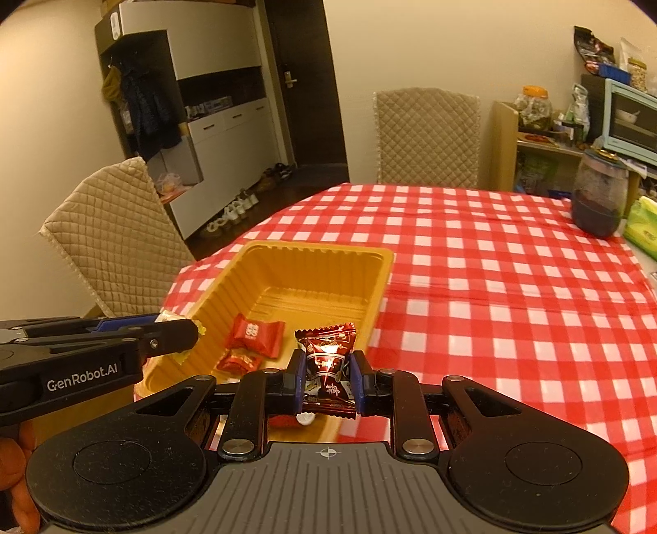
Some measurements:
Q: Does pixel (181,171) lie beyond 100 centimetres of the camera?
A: yes
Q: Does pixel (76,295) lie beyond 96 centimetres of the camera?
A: yes
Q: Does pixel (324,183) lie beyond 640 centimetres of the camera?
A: no
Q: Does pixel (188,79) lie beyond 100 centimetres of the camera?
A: yes
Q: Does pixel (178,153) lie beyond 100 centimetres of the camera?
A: yes
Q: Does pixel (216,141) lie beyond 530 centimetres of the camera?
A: no
